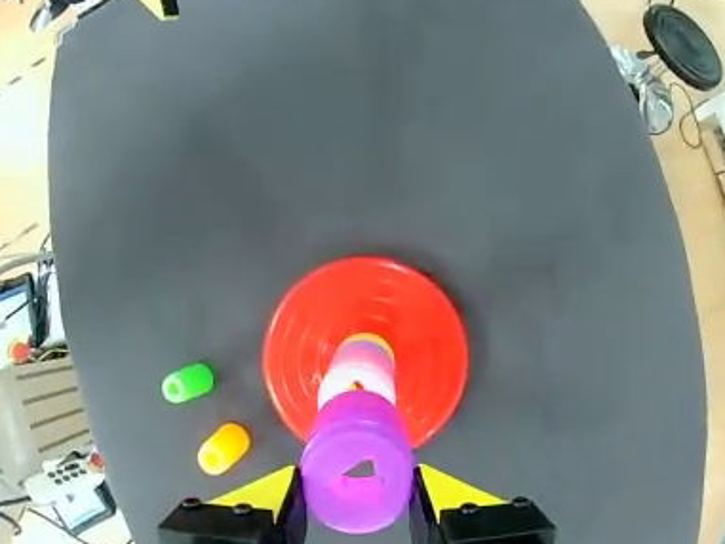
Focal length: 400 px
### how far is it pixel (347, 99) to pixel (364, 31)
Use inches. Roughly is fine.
approximately 4 in

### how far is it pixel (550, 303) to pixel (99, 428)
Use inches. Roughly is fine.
approximately 19 in

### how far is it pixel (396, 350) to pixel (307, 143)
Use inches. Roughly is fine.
approximately 8 in

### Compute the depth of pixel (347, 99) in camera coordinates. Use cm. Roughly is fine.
approximately 36 cm

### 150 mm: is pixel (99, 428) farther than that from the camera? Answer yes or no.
yes

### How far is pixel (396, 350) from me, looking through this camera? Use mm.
approximately 314 mm

